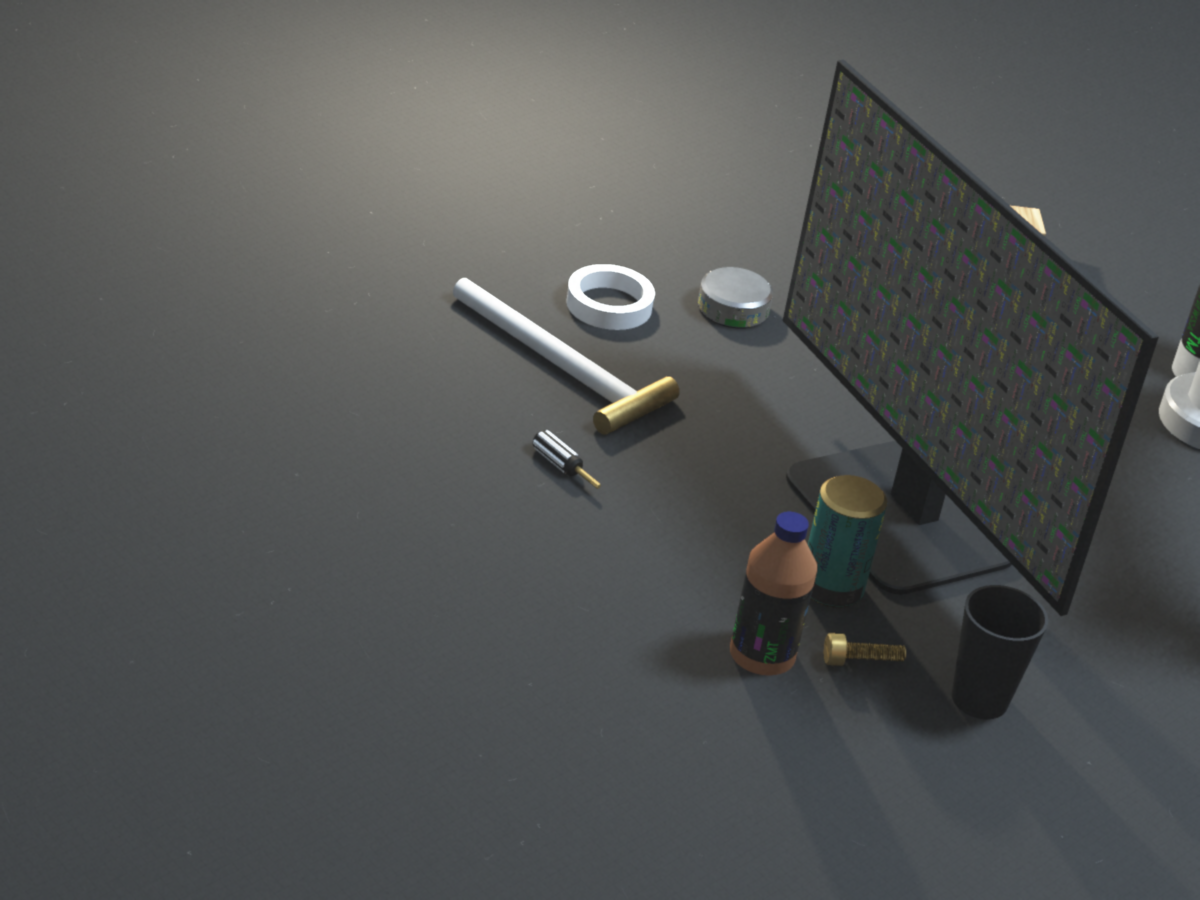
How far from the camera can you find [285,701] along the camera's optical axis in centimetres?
208.9

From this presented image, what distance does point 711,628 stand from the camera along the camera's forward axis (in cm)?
224.6

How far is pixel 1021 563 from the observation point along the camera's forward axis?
2.241 metres

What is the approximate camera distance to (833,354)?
2473mm

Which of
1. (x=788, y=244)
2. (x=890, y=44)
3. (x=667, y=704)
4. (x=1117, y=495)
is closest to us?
(x=667, y=704)

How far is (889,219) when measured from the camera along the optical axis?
2.333 m

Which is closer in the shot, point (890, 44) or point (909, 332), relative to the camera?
point (909, 332)

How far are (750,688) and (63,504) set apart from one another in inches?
27.44

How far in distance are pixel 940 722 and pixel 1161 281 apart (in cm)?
93.4

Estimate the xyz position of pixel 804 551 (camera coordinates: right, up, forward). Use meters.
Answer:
(0.190, -0.094, 2.140)

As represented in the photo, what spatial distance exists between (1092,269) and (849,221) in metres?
0.612

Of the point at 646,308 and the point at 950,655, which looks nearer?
the point at 950,655

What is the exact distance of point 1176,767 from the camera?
217.2 centimetres

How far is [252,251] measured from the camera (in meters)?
2.678

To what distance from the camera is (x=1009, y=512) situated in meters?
2.243

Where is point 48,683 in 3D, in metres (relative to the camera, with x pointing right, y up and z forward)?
(-0.494, -0.209, 2.068)

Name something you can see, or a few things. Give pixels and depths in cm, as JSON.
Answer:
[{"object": "bolt", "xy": [858, 650], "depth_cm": 221.7}]

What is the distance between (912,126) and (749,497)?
1.398 feet
